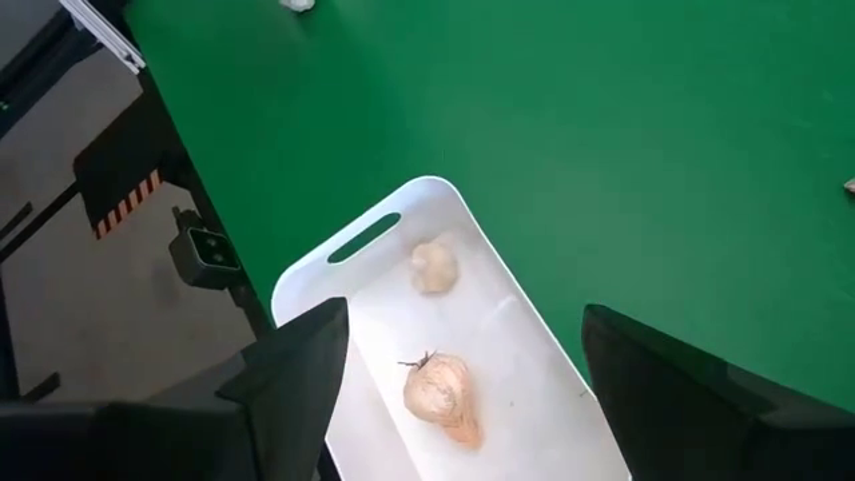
sideways offset the whitish rectangular bin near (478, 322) vs gripper
Answer:
2.5 cm right
Is the whitish rectangular bin higher or lower than the gripper's aim point in the wrist camera, and by what distance?
Answer:
10.6 cm down
How far left/right must the TCP travel to sit in line with the white garlic bulb near (432, 259)?
Answer:
0.8 cm left
Does the TCP fall short of the white garlic bulb near (432, 259) after 12 cm along its heading? Reply YES or NO.
Answer:
YES
